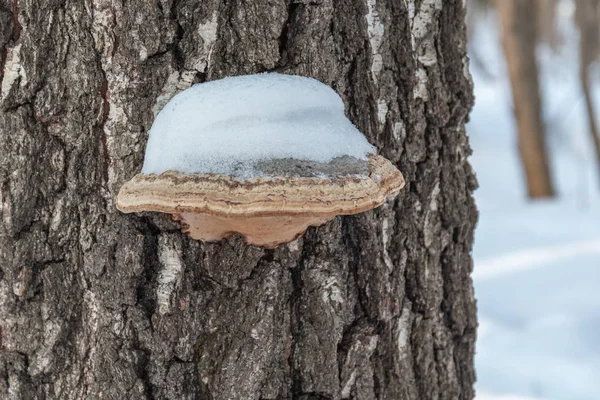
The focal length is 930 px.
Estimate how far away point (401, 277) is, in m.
0.747
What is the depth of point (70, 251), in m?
0.683
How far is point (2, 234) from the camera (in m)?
0.685
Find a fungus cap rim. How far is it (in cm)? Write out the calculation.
Position in the image: (261, 194)
Edges: (117, 198), (403, 186)
Size in pixels = √((403 - 117)² + (198 - 186)²) = 286 px
True size ≈ 17.4 cm
Distance = focal length × true size / size in pixels = 930 × 17.4 / 286 = 56.6 cm
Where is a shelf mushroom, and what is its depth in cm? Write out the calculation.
Position in the image: (257, 161)
Edges: (123, 185), (395, 167)
Size in pixels = √((395 - 123)² + (185 - 167)²) = 273 px
True size ≈ 17.6 cm
Distance = focal length × true size / size in pixels = 930 × 17.6 / 273 = 60.0 cm
